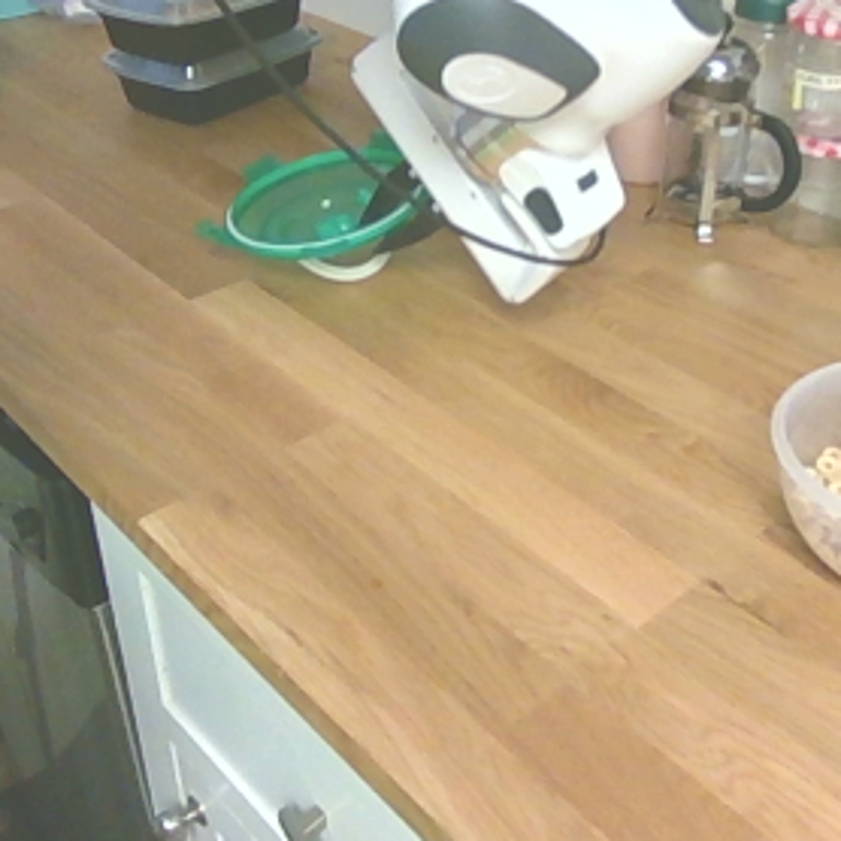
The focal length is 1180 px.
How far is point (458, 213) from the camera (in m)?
0.794
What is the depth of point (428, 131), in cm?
78.0
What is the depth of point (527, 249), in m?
0.773
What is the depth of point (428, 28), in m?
0.599
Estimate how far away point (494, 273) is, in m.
0.797
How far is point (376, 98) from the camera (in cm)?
79.5
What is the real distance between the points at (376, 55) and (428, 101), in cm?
4.7
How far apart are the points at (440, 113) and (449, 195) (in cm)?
5.6
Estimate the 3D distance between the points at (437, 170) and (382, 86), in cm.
6.7
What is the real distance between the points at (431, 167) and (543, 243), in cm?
10.0
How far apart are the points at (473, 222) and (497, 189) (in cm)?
3.4
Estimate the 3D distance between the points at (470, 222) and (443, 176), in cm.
3.5
